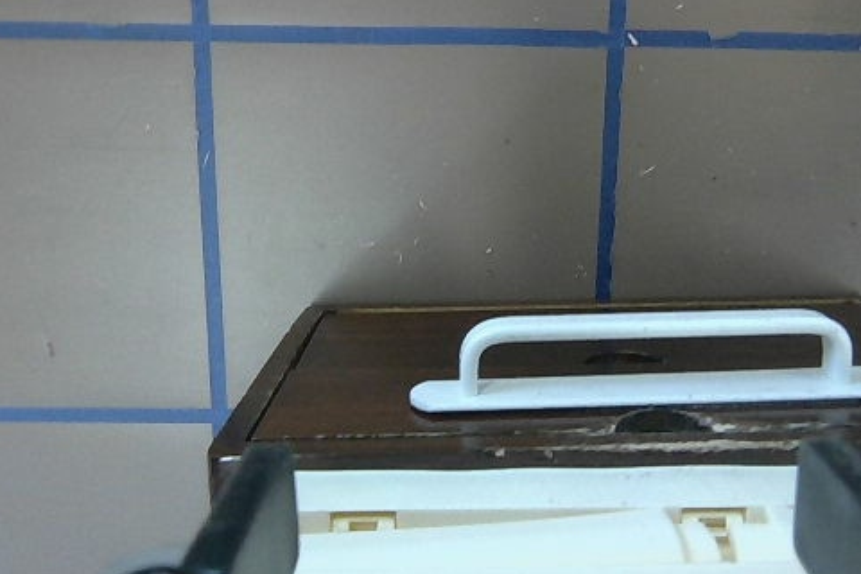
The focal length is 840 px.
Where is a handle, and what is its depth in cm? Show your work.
Location: (833, 381)
Opposite edges: (460, 364), (851, 352)
Apparent size = √((851 - 460)² + (364 - 352)²) = 391 px
Real size ≈ 16.4 cm
Distance from the camera = focal length · real size / apparent size = 840 · 16.4 / 391 = 35.2 cm
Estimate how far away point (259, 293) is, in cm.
51.4
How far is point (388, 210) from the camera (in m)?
0.504
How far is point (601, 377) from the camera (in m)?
0.366
